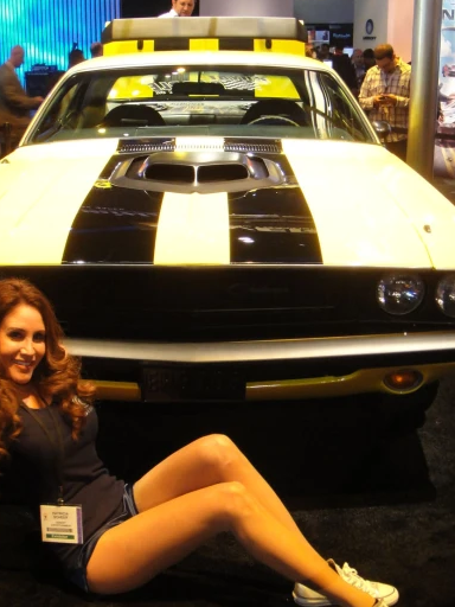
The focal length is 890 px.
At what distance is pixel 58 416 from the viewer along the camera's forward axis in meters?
2.12

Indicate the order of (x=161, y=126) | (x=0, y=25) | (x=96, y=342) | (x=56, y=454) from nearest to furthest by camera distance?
1. (x=56, y=454)
2. (x=96, y=342)
3. (x=161, y=126)
4. (x=0, y=25)

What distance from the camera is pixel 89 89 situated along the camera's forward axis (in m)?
4.04

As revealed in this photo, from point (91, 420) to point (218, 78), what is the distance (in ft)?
7.77

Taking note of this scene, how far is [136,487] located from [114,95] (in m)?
2.66

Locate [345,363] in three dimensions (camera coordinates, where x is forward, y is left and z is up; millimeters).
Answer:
(2456, -325, -165)

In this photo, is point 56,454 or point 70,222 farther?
point 70,222

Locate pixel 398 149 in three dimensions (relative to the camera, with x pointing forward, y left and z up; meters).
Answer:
(7.51, -1.43, 1.29)

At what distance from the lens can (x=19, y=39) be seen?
16.4m

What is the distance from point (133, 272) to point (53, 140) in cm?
155

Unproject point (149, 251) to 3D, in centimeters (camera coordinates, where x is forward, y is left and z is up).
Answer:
(244, 21, 14)

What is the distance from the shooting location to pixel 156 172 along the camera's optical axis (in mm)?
3040

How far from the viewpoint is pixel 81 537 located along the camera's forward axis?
2074mm

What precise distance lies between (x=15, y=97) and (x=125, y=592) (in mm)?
4974

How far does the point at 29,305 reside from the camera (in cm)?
208

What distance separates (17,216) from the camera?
2715 millimetres

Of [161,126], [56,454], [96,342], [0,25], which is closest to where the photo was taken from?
[56,454]

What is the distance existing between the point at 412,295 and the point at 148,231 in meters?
0.77

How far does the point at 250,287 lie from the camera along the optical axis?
2420mm

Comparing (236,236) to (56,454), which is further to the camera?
(236,236)

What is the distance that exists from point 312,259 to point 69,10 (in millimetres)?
13768

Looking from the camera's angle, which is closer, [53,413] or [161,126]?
[53,413]

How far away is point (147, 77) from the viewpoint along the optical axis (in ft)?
14.2
